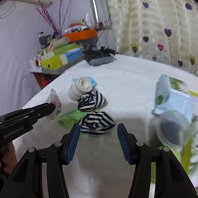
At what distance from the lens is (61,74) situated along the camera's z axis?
498mm

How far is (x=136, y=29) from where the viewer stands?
0.46 m

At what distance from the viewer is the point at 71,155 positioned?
73 millimetres

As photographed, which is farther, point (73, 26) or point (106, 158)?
point (73, 26)

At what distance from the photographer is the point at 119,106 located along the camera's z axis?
0.24 meters

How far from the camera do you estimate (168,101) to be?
0.15 metres

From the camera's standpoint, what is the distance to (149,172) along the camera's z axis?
0.04m

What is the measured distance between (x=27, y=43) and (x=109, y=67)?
1008 millimetres

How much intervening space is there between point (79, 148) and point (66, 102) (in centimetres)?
15.6

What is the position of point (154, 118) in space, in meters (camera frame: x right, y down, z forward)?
(0.130, 0.045, 0.189)

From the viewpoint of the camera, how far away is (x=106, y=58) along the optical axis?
441mm

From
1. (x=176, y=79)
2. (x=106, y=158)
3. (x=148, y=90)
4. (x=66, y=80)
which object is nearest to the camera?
(x=106, y=158)

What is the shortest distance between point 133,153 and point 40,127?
24.0cm

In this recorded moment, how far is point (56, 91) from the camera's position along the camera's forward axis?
1.093 feet

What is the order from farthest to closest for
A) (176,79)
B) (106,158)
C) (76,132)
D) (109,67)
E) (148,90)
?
(109,67) → (148,90) → (176,79) → (106,158) → (76,132)

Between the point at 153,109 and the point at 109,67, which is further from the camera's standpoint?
the point at 109,67

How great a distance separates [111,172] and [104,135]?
79 mm

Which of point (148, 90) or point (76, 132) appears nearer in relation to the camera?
point (76, 132)

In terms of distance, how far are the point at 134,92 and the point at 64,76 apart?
0.32m

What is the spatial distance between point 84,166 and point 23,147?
0.586ft

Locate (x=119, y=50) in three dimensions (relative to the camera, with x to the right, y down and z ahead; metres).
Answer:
(0.144, -0.336, 0.572)

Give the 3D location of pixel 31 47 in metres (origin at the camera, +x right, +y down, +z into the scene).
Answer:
(-0.767, -0.593, 0.736)

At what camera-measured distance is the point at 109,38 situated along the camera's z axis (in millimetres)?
692
